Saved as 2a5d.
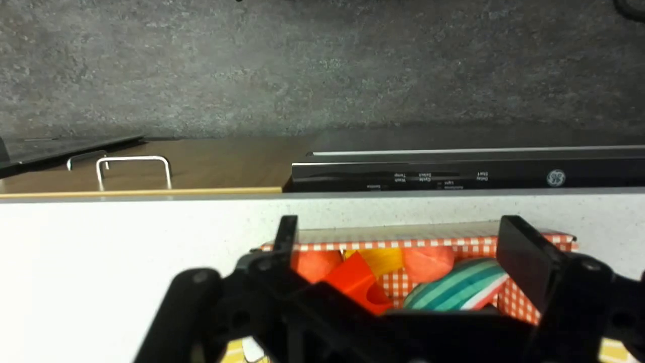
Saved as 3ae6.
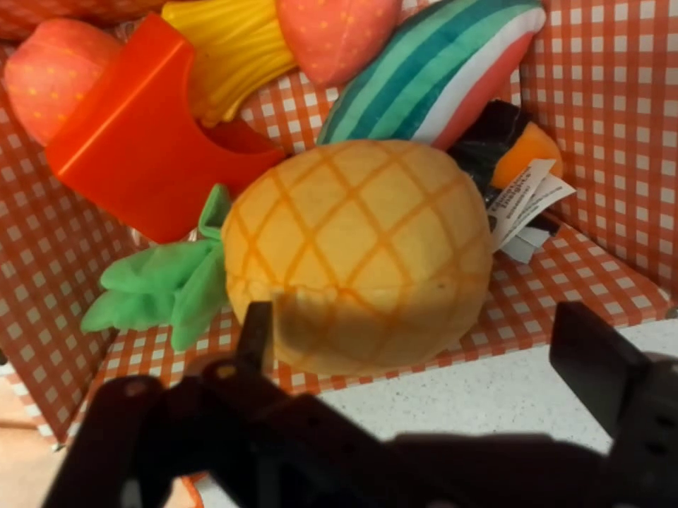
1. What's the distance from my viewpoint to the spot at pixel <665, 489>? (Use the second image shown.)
7.6 cm.
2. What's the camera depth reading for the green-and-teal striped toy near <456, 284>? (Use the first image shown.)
35.2 cm.
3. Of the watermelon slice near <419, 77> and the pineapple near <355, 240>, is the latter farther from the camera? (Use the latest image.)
No.
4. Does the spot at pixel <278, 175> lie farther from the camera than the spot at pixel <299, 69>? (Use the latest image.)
No.
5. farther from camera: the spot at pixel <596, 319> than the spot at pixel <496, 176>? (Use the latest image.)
No.
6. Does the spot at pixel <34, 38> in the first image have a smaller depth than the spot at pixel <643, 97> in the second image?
No.
